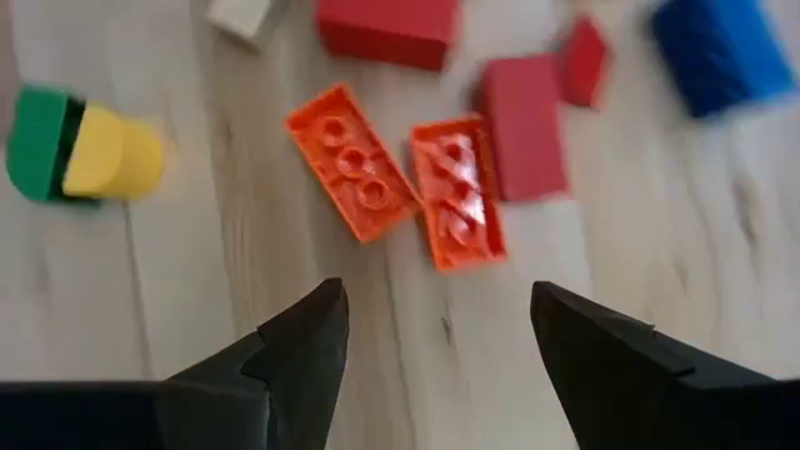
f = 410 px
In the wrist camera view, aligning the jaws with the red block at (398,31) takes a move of 1.5 centimeters left and 7.3 centimeters up.
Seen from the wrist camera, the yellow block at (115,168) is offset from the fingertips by 13.4 centimeters left.
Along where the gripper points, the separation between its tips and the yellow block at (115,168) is 7.2 centimeters.
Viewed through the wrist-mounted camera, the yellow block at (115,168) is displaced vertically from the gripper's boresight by 2.0 centimeters up.
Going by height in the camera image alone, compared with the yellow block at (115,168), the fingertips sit lower.
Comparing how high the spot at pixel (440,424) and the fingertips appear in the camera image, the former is lower.
